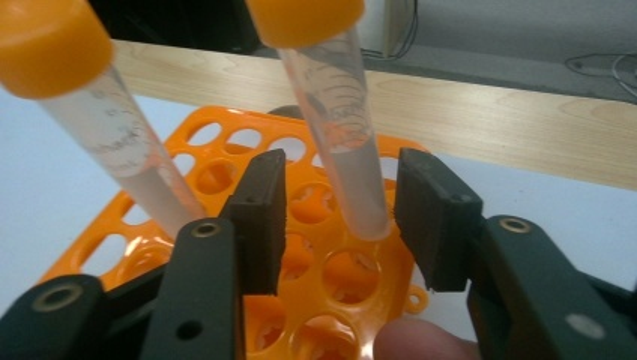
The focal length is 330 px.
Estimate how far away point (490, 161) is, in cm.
21.4
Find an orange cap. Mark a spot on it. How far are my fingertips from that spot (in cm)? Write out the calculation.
Where the fingertips would meet: pixel (343, 204), depth: about 11.2 cm
Orange cap: pixel (295, 23), depth: about 5.6 cm
Forward = object depth - fingertip depth = 5.6 - 11.2 = -5.6 cm
Right of the fingertips: about -1.3 cm
Down from the fingertips: about -3.5 cm
Total distance = sqrt(forward^2 + right^2 + down^2) = sqrt((-5.6)^2 + (-1.3)^2 + (-3.5)^2) = 6.7 cm
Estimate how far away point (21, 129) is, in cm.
26.1
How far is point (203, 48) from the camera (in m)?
1.413
